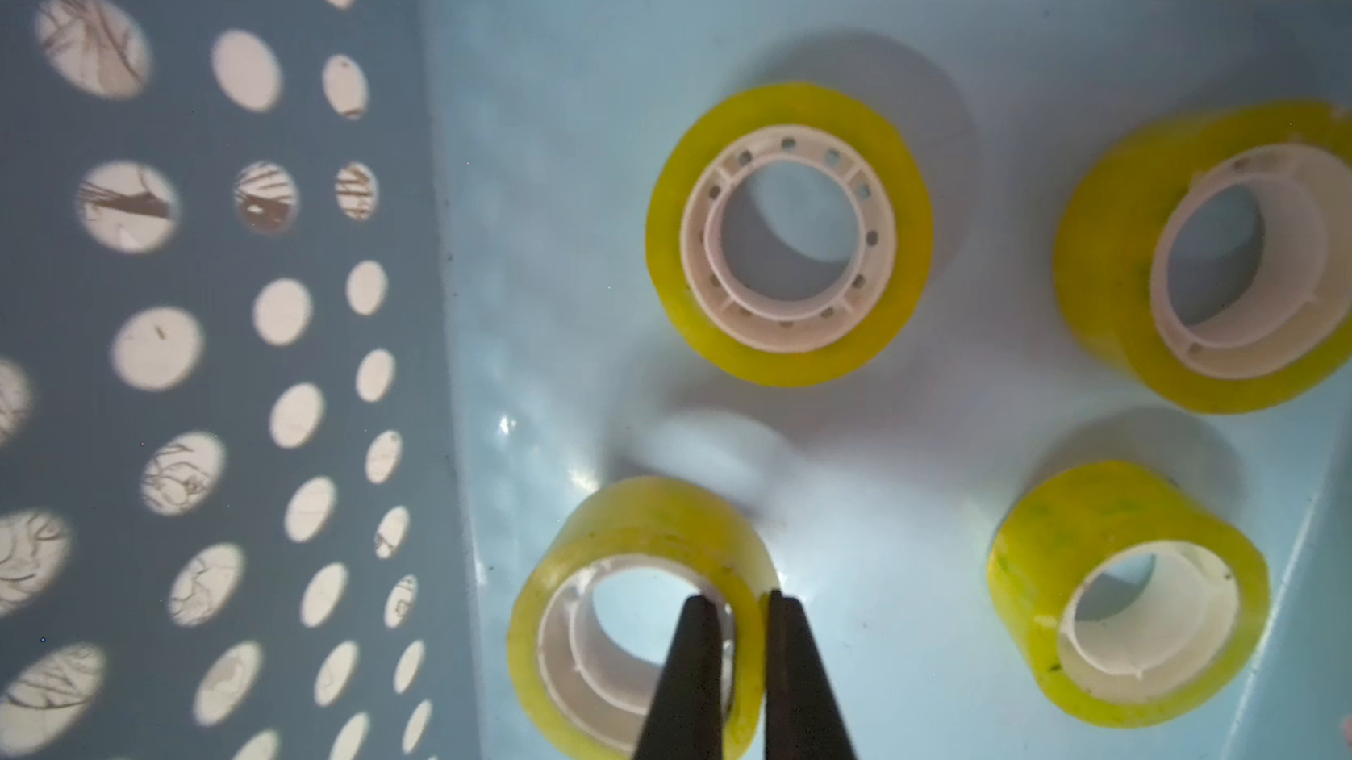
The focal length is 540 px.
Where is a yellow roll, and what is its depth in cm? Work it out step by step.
Position in the image: (1131, 668)
Endpoints: (1050, 698), (1188, 500)
Size in pixels = sqrt((1188 - 1050)^2 + (698 - 500)^2) = 241 px
Physical size ≈ 4.7 cm
Distance = focal length * physical size / size in pixels = 540 * 4.7 / 241 = 10.5 cm
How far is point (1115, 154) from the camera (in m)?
0.098
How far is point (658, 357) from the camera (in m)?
0.119
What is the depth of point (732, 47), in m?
0.103
